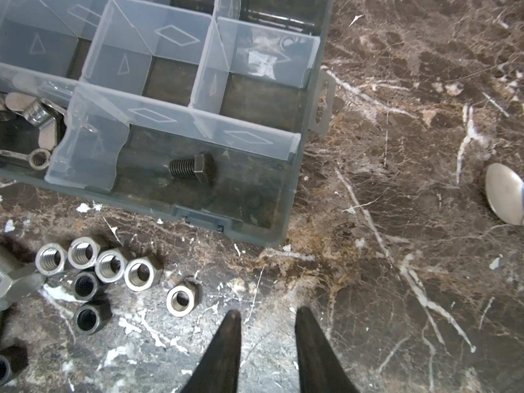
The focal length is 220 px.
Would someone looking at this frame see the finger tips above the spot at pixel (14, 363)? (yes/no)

Yes

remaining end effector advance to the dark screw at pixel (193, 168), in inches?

4.1 in

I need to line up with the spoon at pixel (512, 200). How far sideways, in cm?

20.3 cm right

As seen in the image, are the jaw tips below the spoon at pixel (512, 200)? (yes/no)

Yes

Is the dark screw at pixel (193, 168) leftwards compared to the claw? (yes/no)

Yes

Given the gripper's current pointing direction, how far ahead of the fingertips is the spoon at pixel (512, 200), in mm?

97 mm

